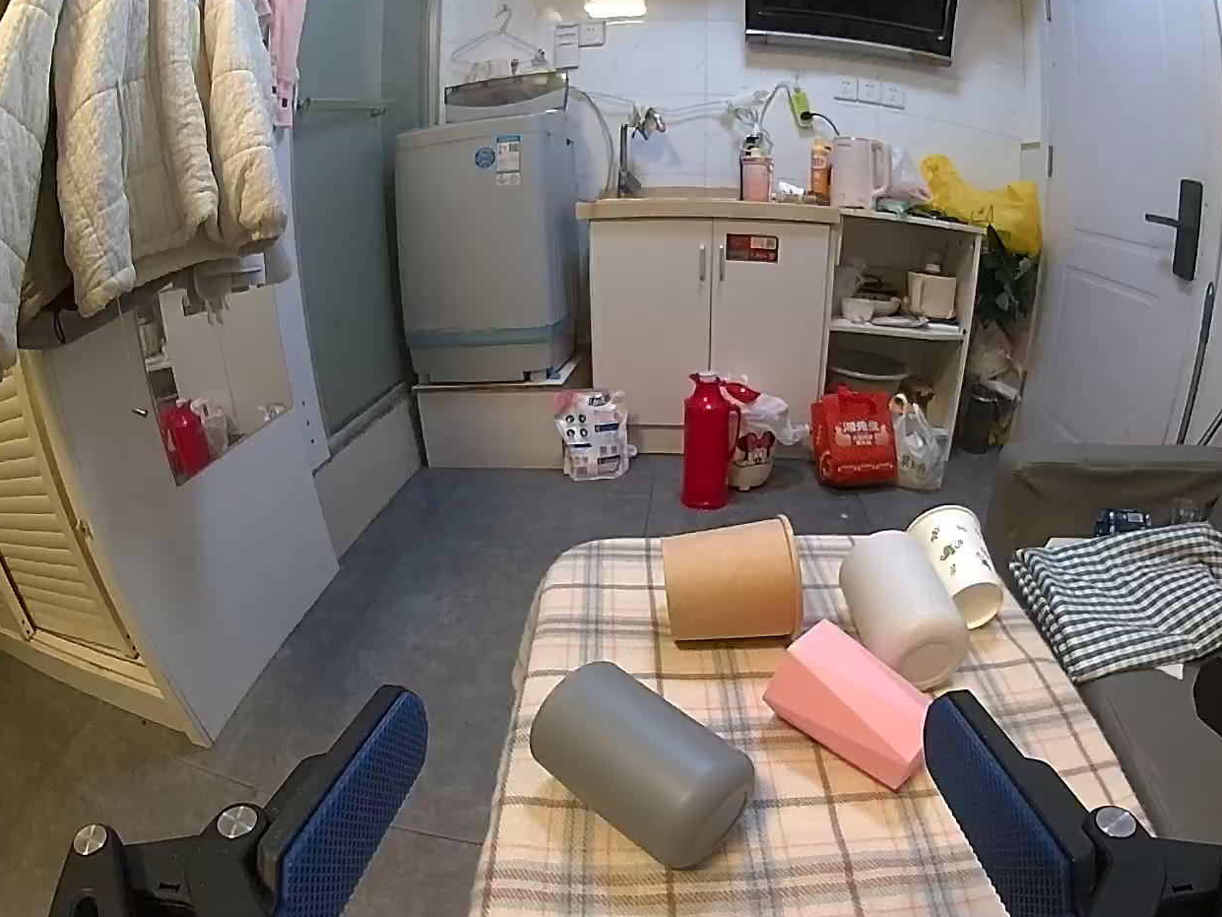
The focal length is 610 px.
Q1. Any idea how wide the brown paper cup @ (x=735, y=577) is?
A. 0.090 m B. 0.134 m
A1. A.

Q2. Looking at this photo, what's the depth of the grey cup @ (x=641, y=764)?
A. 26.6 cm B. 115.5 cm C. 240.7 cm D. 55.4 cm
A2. A.

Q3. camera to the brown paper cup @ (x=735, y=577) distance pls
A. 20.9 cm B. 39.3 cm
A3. B.

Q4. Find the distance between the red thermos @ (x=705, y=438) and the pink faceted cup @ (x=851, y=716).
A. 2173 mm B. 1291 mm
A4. B.

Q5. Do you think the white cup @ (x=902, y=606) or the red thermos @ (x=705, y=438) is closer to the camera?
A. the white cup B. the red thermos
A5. A.

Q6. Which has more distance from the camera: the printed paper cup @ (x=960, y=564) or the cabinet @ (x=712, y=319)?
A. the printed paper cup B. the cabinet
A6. B.

